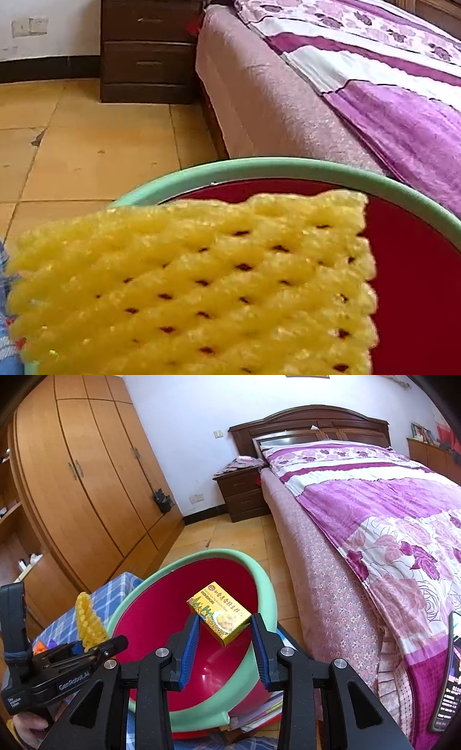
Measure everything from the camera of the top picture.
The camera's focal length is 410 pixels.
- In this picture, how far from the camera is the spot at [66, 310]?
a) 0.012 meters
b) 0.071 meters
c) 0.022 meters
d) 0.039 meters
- b
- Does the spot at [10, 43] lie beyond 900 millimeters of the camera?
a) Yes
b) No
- a
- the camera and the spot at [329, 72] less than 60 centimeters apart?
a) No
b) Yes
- a
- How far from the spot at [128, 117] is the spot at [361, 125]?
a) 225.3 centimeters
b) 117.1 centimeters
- b
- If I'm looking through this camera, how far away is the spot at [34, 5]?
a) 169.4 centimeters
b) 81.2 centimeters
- a
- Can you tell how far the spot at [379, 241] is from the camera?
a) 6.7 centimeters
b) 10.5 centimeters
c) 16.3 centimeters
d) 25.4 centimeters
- d
